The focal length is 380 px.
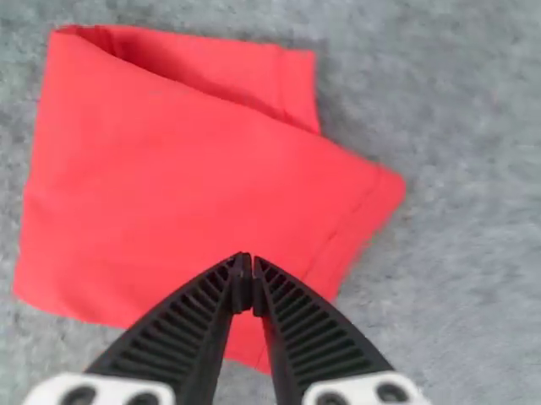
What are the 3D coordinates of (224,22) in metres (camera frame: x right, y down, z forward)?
(-0.029, -0.096, 0.202)

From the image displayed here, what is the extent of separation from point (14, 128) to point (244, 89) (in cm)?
12.8

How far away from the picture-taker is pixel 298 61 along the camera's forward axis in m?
0.20

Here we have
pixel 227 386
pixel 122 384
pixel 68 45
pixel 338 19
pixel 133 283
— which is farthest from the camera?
pixel 227 386

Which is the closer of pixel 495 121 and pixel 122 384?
pixel 122 384

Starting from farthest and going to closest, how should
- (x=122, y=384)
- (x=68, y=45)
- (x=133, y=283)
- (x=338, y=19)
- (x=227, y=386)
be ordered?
1. (x=227, y=386)
2. (x=133, y=283)
3. (x=338, y=19)
4. (x=68, y=45)
5. (x=122, y=384)

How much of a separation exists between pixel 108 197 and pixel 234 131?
0.264 feet

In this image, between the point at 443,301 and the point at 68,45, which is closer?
the point at 68,45

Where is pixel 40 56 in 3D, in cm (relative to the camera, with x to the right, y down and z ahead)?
(-12.5, -7.7, 20.1)

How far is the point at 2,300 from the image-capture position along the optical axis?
0.23m

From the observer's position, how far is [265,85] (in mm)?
204

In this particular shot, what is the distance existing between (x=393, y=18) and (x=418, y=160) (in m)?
0.08

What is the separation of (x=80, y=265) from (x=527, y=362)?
310mm

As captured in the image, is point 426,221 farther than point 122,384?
Yes

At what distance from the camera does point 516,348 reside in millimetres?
271

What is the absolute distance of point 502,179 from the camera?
0.773 ft

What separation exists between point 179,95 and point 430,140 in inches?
5.71

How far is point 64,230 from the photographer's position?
21.9 centimetres

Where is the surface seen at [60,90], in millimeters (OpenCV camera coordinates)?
(-109, -56, 191)

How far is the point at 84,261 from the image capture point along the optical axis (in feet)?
0.74

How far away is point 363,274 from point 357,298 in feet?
0.06

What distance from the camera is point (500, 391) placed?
0.28 m

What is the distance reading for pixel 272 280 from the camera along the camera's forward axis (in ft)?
0.38
